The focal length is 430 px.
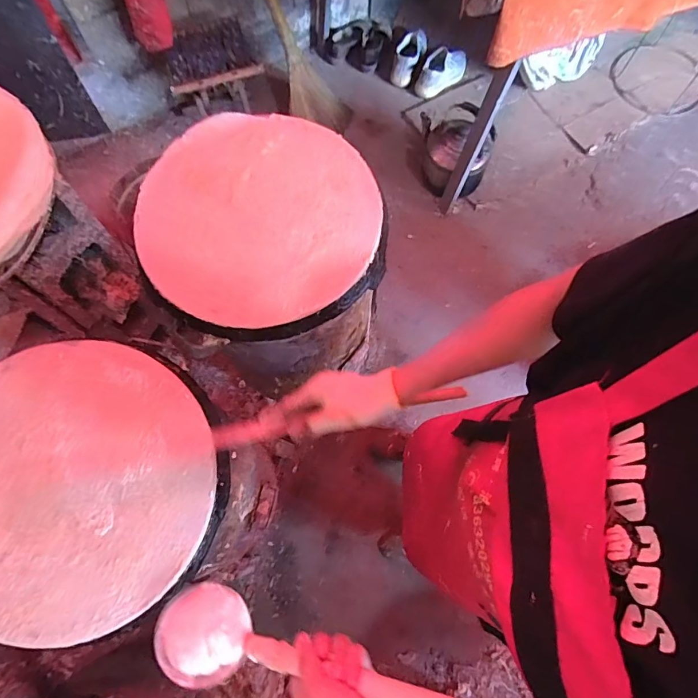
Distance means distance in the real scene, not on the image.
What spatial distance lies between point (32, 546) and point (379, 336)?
1172mm

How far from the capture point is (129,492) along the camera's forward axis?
1.756ft

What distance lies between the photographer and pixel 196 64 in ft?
5.337

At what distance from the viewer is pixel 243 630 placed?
0.423m

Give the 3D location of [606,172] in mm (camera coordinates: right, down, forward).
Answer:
(1068, -717, 1883)

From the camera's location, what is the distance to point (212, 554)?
701 millimetres

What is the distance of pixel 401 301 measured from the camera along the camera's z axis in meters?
1.581

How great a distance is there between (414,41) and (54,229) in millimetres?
1716

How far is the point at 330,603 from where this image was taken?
1266 millimetres

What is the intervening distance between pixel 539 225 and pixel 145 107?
1638 mm

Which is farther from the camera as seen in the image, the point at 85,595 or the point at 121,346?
the point at 121,346

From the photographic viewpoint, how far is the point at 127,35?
5.411ft

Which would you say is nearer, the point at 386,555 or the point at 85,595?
the point at 85,595

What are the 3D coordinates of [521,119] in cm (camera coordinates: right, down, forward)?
(72.7, -94.8, 194.4)

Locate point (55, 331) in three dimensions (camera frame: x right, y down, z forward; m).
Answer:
(-0.696, -0.035, 1.038)

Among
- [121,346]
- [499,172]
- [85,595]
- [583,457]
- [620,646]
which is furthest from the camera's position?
[499,172]

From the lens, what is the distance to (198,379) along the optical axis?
1486 millimetres

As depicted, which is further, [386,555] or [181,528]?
[386,555]

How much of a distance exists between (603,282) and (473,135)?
140.3 centimetres

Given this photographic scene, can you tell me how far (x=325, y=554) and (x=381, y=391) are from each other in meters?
1.010

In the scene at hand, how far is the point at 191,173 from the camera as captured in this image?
2.364ft

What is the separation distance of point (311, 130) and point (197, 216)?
24.4 cm

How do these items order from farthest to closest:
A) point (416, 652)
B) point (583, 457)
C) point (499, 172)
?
point (499, 172) > point (416, 652) > point (583, 457)
